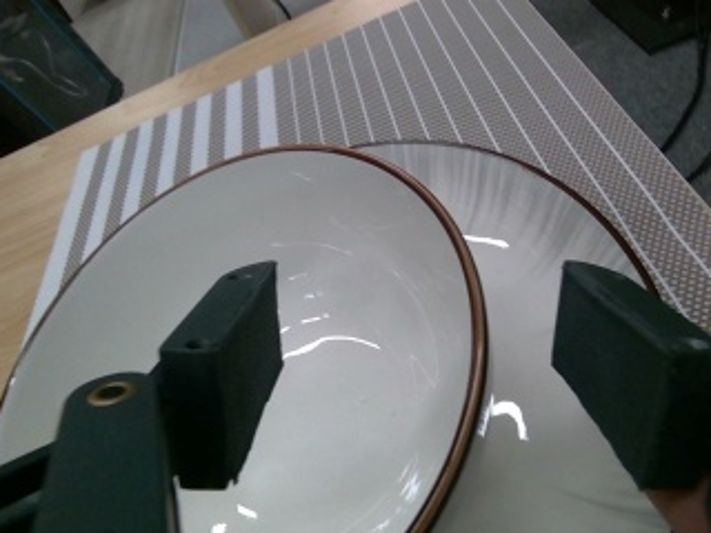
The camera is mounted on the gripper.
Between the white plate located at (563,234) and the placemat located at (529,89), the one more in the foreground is the white plate.
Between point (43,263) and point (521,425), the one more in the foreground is point (521,425).
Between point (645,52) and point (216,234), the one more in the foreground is point (216,234).
